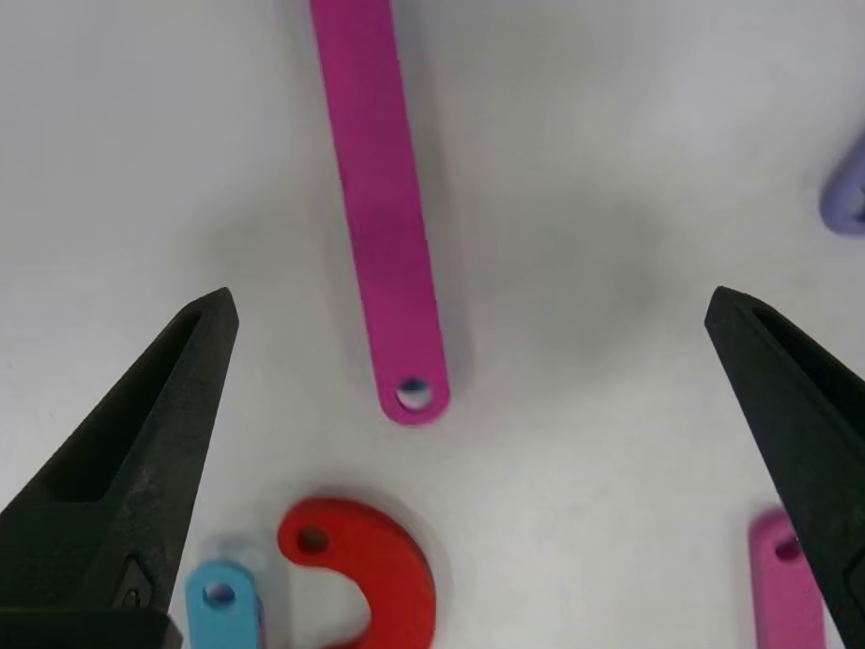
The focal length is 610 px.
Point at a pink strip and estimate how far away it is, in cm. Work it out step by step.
Position in the image: (401, 348)
Edge pixels: (346, 215), (420, 203)
Apparent size = √((420 - 346)² + (215 - 203)²) = 75 px
Actual size ≈ 1.9 cm
Depth = focal length · actual size / apparent size = 610 · 1.9 / 75 = 15.5 cm
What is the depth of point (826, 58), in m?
0.164
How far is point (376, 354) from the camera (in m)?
0.163
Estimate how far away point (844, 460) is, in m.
0.080
